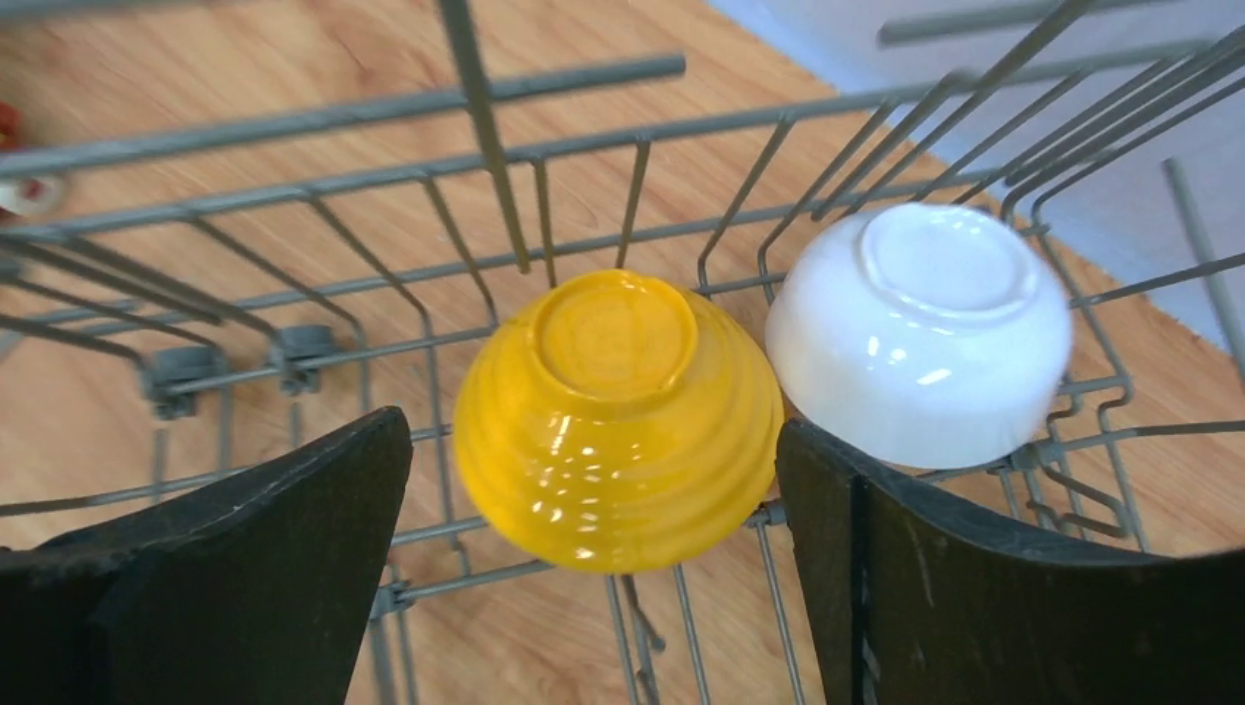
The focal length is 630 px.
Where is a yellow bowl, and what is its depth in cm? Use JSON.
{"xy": [620, 407], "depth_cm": 19.4}
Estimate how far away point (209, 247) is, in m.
0.31
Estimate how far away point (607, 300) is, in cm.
21.1
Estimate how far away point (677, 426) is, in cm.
20.0
